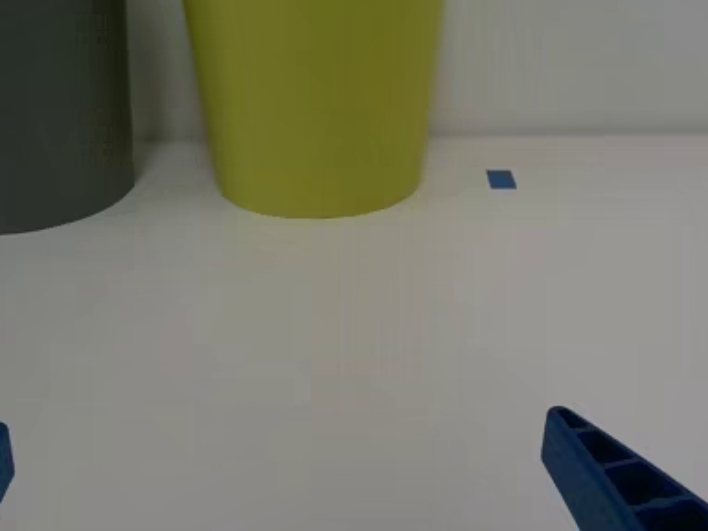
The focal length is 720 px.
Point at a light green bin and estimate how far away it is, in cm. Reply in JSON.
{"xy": [313, 15], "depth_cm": 43.2}
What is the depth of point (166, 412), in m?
0.319
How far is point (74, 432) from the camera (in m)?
0.310
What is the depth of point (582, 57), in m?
0.607
